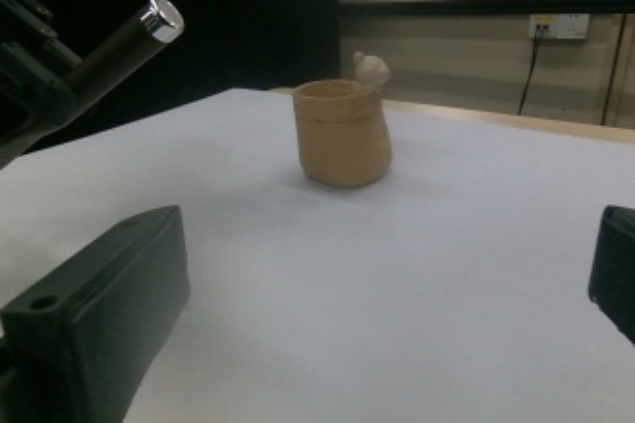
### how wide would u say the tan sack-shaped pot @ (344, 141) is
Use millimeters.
Looks like 78 mm.

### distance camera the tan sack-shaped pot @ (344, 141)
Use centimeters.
Roughly 34.1 cm from the viewpoint.

